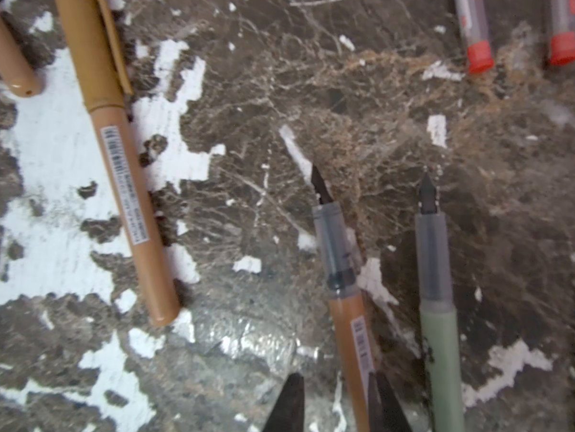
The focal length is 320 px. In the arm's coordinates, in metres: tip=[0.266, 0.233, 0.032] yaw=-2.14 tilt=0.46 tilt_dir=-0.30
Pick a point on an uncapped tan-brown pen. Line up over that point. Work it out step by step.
Uncapped tan-brown pen: pixel (349, 332)
Spot straight below the gripper: (340, 338)
Gap right in the picture ≈ 0.003 m
Gap up in the picture ≈ 0.002 m
Picture right, in the arm's axes = (cos(yaw), sin(yaw)) = (cos(-2.14), sin(-2.14)) = (-0.539, -0.842)
Picture up, in the arm's axes = (-sin(yaw), cos(yaw)) = (0.842, -0.539)
Move = gap right · picture right + gap up · picture up = 0.003 · (-0.539, -0.842) + 0.002 · (0.842, -0.539) = (0.000, -0.004) m
Goal = tip + move = (0.266, 0.233) + (0.000, -0.004) = (0.266, 0.229) m
Distance to move = √(0.000² + (-0.004)²) = 0.004 m
Already lined up (within 0.02 m)? 0.004 < 0.02, so yes
